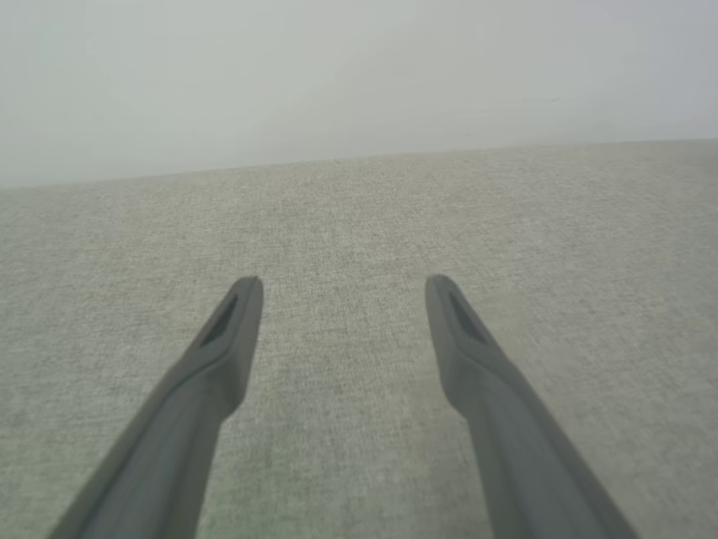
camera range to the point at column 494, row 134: 0.52 m
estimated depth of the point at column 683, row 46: 0.49 m
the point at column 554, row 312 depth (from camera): 0.17 m
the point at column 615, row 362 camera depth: 0.15 m
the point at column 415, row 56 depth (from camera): 0.45 m
